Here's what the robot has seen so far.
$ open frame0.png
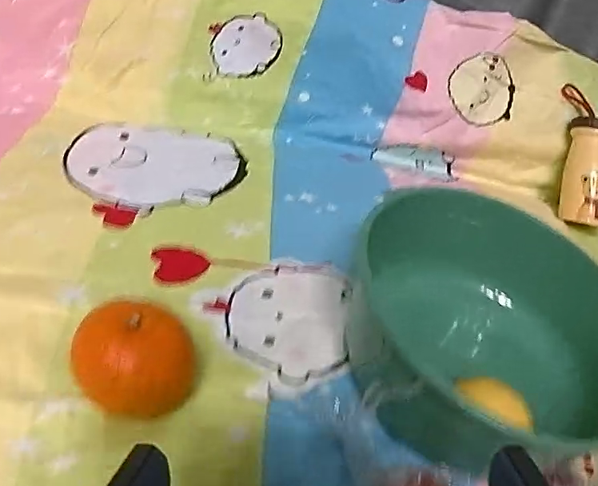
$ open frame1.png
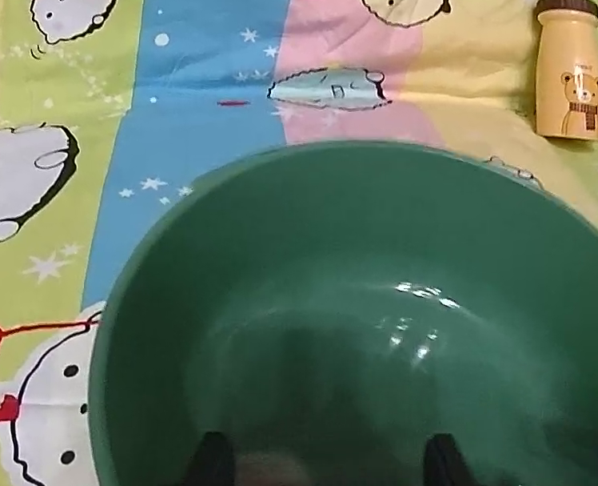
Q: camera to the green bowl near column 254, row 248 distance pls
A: approx. 19.9 centimetres
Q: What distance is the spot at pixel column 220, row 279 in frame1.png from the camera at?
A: approx. 19.2 centimetres
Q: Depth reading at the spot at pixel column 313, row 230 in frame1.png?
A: approx. 21.1 centimetres
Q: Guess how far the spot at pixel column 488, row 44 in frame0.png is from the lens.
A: approx. 52.0 centimetres
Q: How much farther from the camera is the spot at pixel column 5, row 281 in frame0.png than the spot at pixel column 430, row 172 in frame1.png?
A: 7.0 centimetres
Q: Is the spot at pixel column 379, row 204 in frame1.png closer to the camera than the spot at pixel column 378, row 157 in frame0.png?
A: yes
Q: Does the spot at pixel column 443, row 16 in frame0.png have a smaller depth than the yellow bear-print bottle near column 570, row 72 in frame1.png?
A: no
